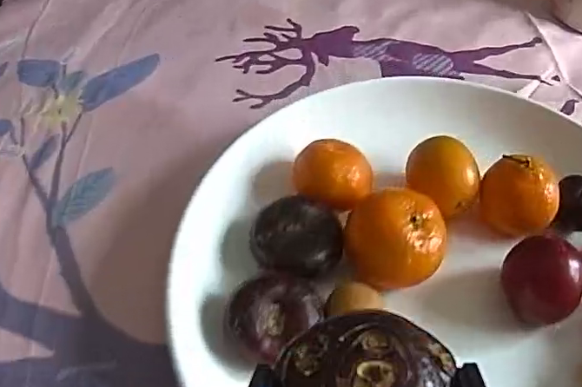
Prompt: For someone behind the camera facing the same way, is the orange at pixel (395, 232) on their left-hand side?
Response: No.

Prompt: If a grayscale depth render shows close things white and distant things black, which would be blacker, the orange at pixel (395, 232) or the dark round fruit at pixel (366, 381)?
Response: The orange.

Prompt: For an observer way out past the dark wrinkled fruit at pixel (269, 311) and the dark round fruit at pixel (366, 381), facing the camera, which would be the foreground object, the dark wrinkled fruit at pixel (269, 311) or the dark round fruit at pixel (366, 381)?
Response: The dark wrinkled fruit.

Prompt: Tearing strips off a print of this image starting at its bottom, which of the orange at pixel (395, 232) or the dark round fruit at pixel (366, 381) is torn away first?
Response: The dark round fruit.

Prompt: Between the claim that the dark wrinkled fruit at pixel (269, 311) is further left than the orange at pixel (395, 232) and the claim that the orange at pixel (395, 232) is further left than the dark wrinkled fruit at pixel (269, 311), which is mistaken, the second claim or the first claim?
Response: The second claim.

